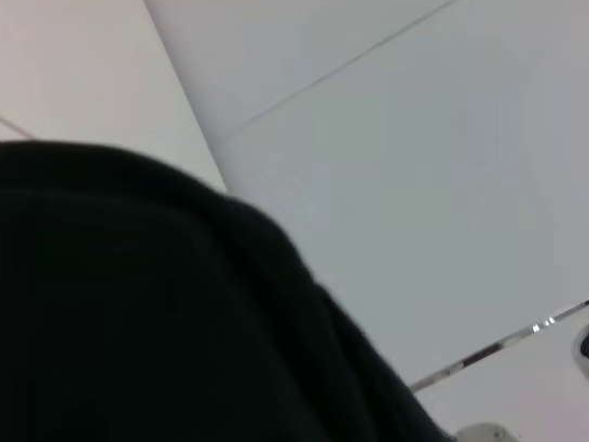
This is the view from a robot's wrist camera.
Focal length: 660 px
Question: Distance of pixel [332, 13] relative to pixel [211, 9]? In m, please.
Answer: About 0.172 m.

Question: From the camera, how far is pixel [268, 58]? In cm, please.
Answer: It's 84.6 cm away.

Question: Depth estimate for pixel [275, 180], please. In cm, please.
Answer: The depth is 80.5 cm.

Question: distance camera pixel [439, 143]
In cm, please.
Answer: Maybe 75.2 cm.

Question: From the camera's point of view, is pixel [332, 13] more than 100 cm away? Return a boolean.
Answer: false

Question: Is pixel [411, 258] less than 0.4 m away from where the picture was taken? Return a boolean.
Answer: false

